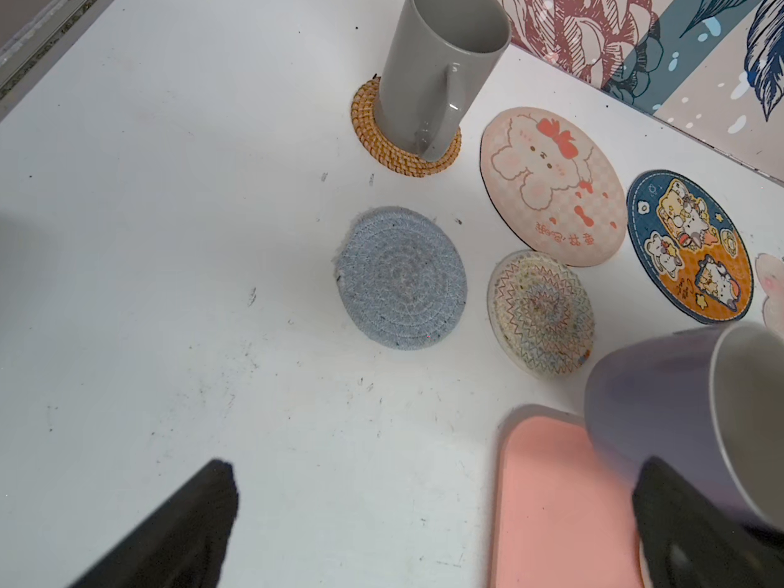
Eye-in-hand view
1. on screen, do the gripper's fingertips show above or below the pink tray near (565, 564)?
above
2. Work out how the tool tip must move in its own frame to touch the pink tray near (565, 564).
right 91 millimetres, then down 228 millimetres, then forward 99 millimetres
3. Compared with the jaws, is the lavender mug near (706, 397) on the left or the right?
right
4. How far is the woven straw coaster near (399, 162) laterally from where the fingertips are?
left 29 millimetres
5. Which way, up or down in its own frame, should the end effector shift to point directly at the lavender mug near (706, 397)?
down
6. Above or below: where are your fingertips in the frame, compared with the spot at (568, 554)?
above
